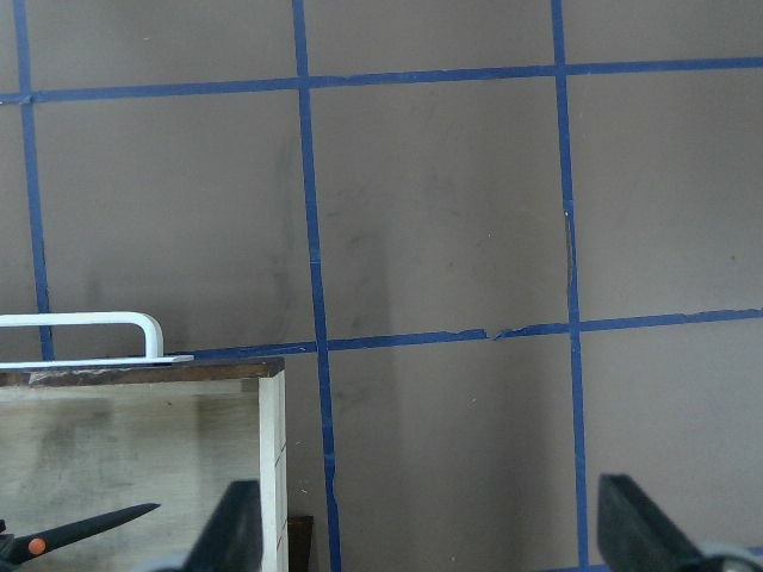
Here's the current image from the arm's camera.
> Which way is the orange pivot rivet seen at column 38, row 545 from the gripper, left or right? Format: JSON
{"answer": "left"}
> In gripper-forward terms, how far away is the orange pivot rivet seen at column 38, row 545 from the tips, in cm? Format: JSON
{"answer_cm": 17.9}
